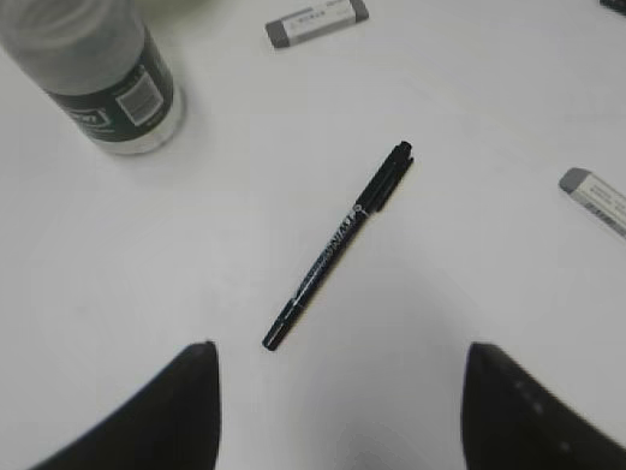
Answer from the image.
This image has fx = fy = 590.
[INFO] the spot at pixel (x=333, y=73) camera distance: 36cm.
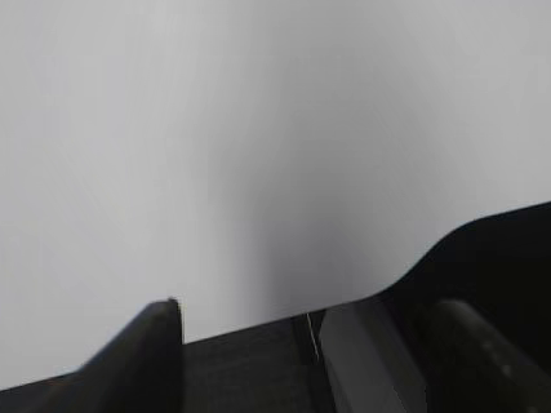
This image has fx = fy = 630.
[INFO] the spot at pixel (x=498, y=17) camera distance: 26cm.
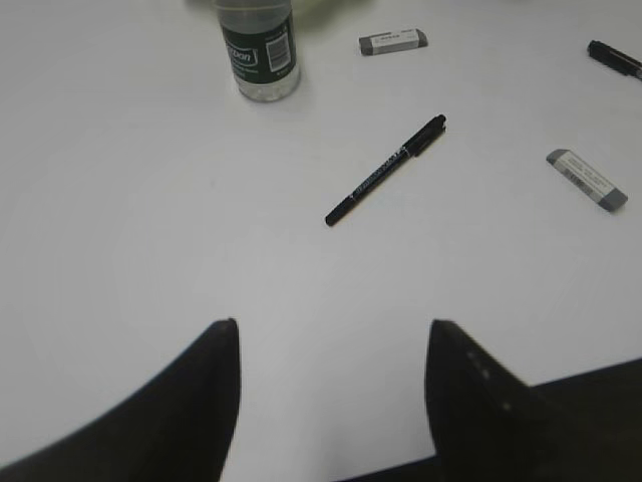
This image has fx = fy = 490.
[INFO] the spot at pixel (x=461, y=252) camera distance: 36cm.
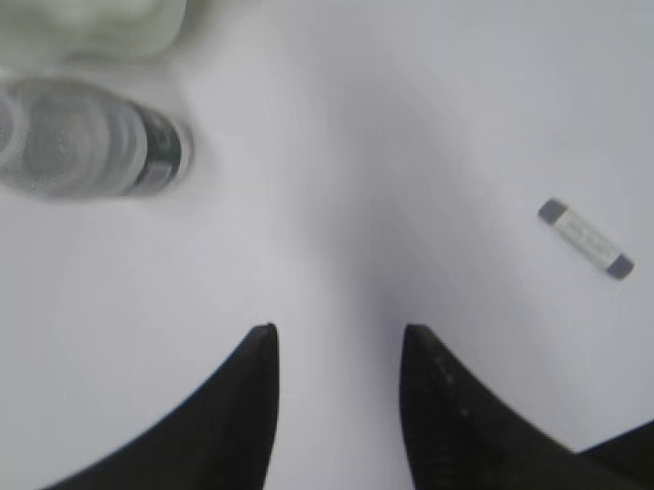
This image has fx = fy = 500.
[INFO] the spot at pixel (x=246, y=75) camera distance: 32cm.
